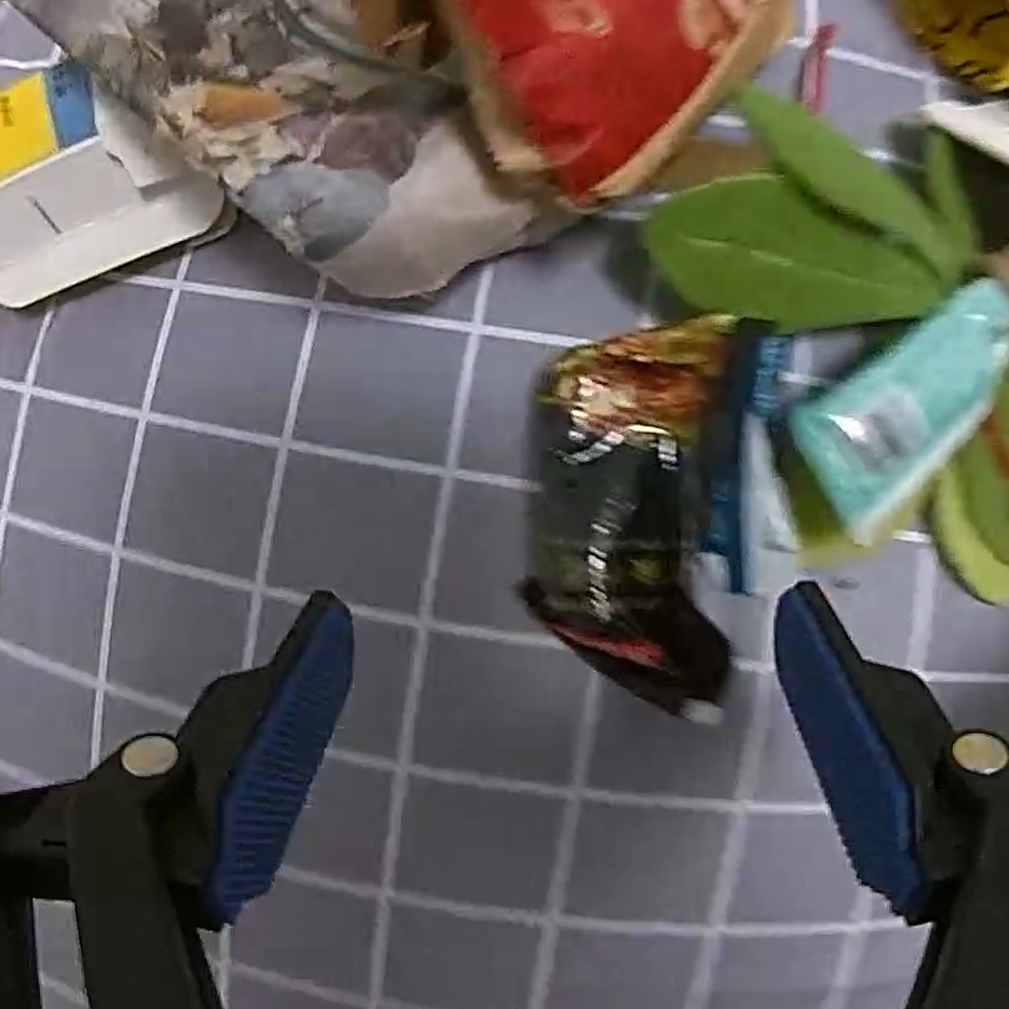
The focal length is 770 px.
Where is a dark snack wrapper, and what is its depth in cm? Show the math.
Location: (624, 502)
Edges: (624, 684), (632, 332)
Size in the image = √((632 - 624)² + (684 - 332)²) = 352 px
Physical size ≈ 7.3 cm
Distance from the camera = focal length · physical size / size in the image = 770 · 7.3 / 352 = 16.0 cm
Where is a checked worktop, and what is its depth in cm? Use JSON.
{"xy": [81, 520], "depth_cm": 16.0}
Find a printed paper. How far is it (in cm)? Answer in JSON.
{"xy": [231, 71], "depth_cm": 12.8}
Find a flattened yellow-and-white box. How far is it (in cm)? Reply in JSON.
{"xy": [38, 196], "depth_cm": 14.2}
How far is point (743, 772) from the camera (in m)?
0.155
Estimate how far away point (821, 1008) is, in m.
0.142
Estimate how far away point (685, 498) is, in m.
0.149
